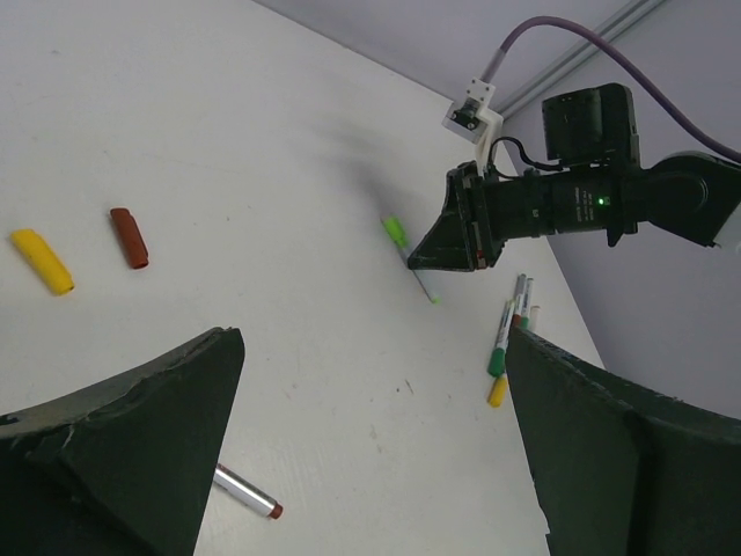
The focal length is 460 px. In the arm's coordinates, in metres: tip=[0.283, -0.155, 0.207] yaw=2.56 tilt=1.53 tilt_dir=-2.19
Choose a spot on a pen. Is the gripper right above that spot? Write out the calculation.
Pen: pixel (227, 480)
Going straight down, the gripper lands at: (164, 456)
Error right in the image: about 0.040 m
Error up in the image: about -0.007 m
Image right, in the arm's axes = (cos(yaw), sin(yaw)) = (cos(2.56), sin(2.56)) = (-0.836, 0.549)
Image up, in the arm's axes = (-sin(yaw), cos(yaw)) = (-0.549, -0.836)
Move = error right * image right + error up * image up = 0.040 * (-0.836, 0.549) + (-0.007) * (-0.549, -0.836) = (-0.030, 0.028) m
Goal = tip + move = (0.283, -0.155) + (-0.030, 0.028) = (0.253, -0.127) m
Distance to move = sqrt((-0.030)^2 + 0.028^2) = 0.041 m
Lined up (within 0.02 m)? 0.041 >= 0.02, so no
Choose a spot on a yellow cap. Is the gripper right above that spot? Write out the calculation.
Yellow cap: pixel (39, 255)
Going straight down, the gripper lands at: (164, 456)
Error right in the image: about -0.103 m
Error up in the image: about 0.089 m
Image right, in the arm's axes = (cos(yaw), sin(yaw)) = (cos(2.56), sin(2.56)) = (-0.836, 0.549)
Image up, in the arm's axes = (-sin(yaw), cos(yaw)) = (-0.549, -0.836)
Move = error right * image right + error up * image up = -0.103 * (-0.836, 0.549) + 0.089 * (-0.549, -0.836) = (0.037, -0.131) m
Goal = tip + move = (0.283, -0.155) + (0.037, -0.131) = (0.320, -0.286) m
Distance to move = sqrt(0.037^2 + (-0.131)^2) = 0.136 m
Lined up (within 0.02 m)? 0.136 >= 0.02, so no
